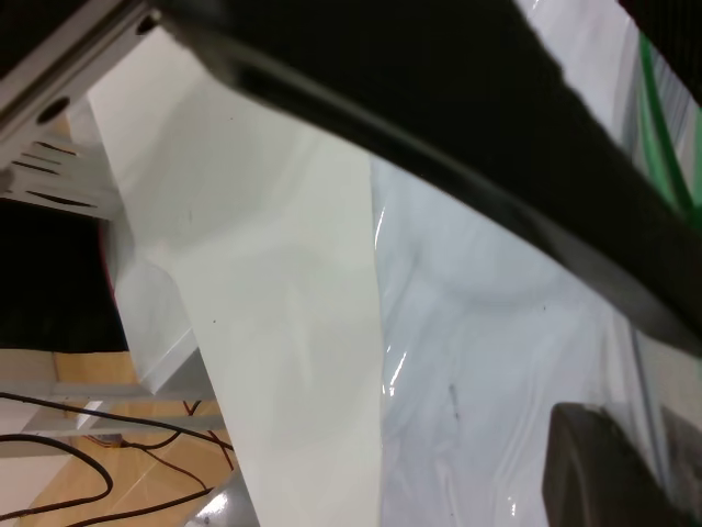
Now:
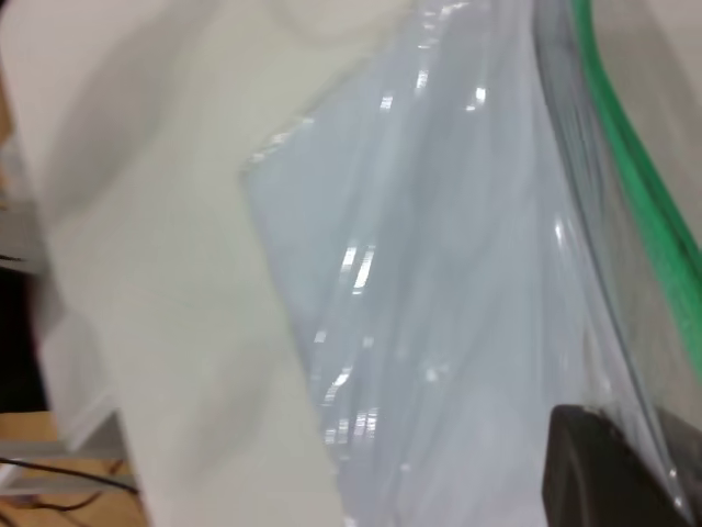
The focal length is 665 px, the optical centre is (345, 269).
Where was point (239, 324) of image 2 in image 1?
[329, 279]
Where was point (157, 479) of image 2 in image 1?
[247, 440]
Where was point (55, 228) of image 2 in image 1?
[128, 175]
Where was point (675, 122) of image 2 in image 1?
out of view
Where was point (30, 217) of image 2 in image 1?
[100, 162]
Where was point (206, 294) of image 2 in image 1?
[292, 246]
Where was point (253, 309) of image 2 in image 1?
[345, 262]
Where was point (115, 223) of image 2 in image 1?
[190, 169]
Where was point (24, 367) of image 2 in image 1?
[102, 310]
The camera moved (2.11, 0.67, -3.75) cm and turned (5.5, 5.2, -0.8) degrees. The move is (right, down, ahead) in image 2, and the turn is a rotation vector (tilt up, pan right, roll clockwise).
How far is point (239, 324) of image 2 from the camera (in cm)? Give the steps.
Match in image 1: (329, 279)
Lens distortion: small
With the camera's turn undone = (329, 279) rotated by (-5.5, -5.2, 0.8) degrees = (267, 343)
Parallax in x = 267 - 239 = 28 px
Pixels from centre = 267 - 345 = -78 px
Depth = (focal length * move right - pixels from centre * move ahead) / parallax = (665 * 2.11 - (-78) * (-3.75)) / 28 = (1403.15 - 292.5) / 28 = 1110.65 / 28 = 39.7 cm
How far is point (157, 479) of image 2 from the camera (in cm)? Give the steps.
Match in image 1: (247, 440)
Lens distortion: small
With the camera's turn undone = (247, 440) rotated by (-5.5, -5.2, 0.8) degrees = (177, 512)
Parallax in y = 512 - 479 = 33 px
Pixels from centre = 512 - 269 = 243 px
Depth = (focal length * move down - pixels from centre * move ahead) / parallax = (665 * 0.67 - 243 * (-3.75)) / 33 = (445.55 - (-911.25)) / 33 = 1356.8 / 33 = 41.1 cm
